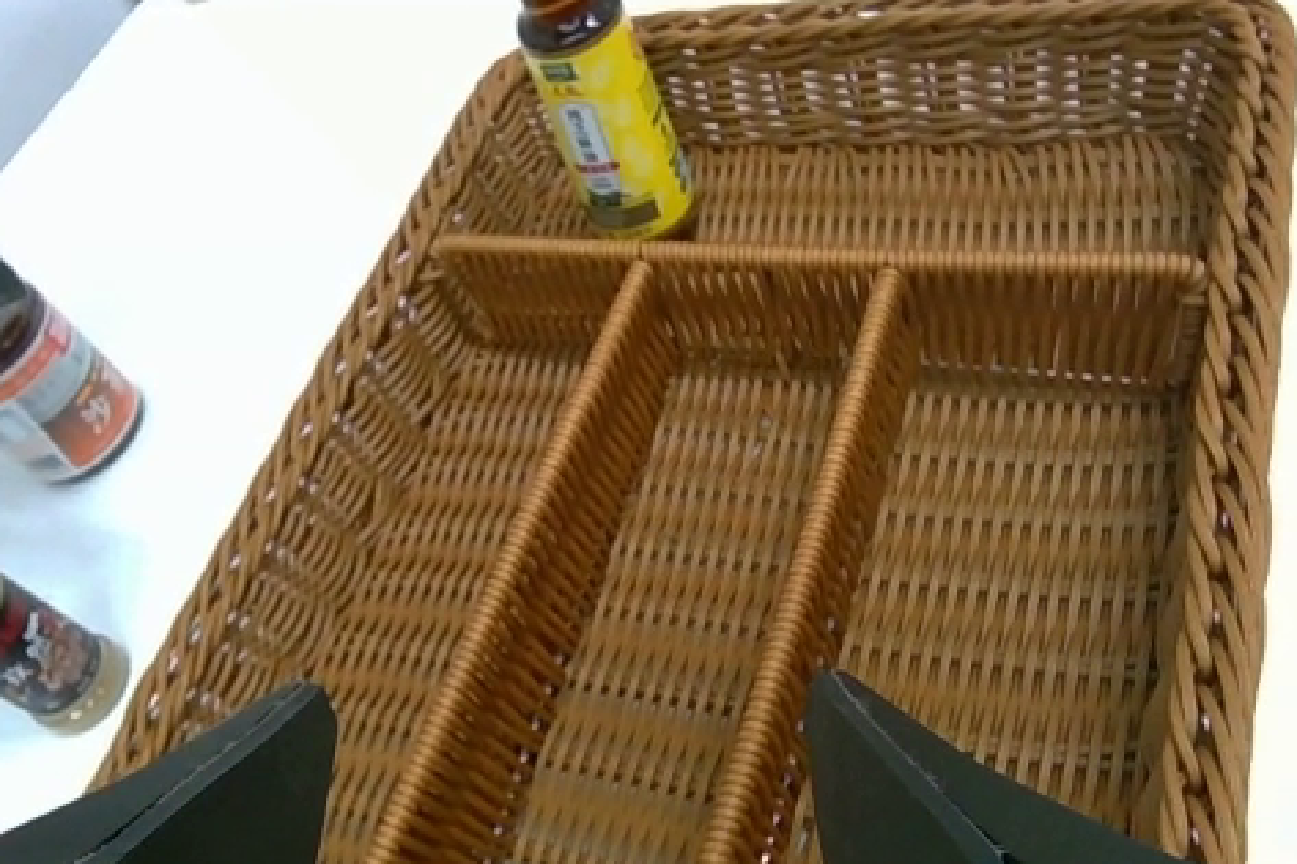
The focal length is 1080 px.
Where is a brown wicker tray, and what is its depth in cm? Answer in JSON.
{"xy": [922, 429], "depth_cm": 35.6}
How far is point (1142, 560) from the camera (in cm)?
30.7
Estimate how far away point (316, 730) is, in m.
0.14
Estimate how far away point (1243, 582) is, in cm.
24.3
